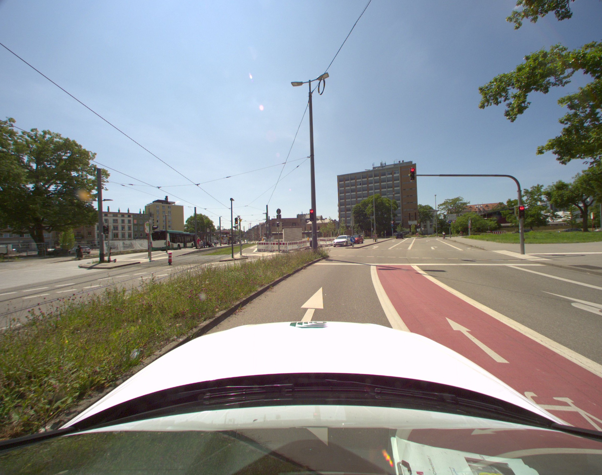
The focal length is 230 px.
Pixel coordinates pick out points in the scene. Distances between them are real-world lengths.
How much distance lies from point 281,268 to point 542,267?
432 inches

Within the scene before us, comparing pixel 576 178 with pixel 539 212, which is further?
pixel 539 212

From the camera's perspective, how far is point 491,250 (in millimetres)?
18100

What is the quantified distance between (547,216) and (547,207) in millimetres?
4990

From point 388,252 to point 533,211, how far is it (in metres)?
82.6

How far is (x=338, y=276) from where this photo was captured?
27.7 feet

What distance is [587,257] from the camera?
1150 centimetres

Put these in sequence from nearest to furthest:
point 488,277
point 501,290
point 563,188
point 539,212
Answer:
point 501,290 < point 488,277 < point 563,188 < point 539,212

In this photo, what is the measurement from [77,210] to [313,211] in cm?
4712

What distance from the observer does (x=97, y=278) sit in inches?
404

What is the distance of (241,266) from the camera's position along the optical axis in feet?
26.3

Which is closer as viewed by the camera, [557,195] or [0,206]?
[0,206]

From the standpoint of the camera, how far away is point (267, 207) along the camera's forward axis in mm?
38672

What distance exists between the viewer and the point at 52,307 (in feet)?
11.7

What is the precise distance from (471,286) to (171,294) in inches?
318

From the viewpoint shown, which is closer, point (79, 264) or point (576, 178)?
point (79, 264)

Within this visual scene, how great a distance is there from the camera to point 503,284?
671 cm

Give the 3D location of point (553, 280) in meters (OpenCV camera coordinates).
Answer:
(7.87, 1.39, 7.14)

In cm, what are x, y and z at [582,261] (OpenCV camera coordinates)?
(1252, 114, 1019)

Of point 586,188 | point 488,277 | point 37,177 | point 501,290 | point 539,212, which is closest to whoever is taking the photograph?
point 501,290

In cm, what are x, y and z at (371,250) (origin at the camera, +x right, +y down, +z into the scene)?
(629, 131, 2151)

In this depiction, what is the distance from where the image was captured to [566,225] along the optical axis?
76.5 meters

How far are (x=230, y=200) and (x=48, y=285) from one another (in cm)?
1068
